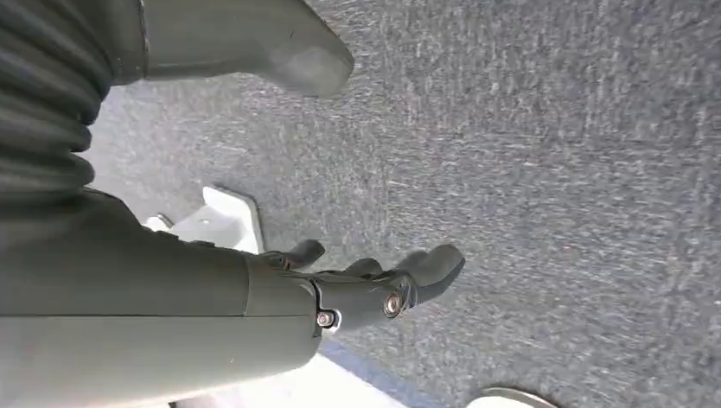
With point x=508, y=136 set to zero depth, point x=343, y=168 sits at 8.7 inches.
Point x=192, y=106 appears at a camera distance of 39.4 inches.
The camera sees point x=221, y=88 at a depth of 35.1 inches.
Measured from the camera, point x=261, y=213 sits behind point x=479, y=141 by 17.0 inches.
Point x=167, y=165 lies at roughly 48.4 inches from the camera.
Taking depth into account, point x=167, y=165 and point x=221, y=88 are 18.9 inches apart.
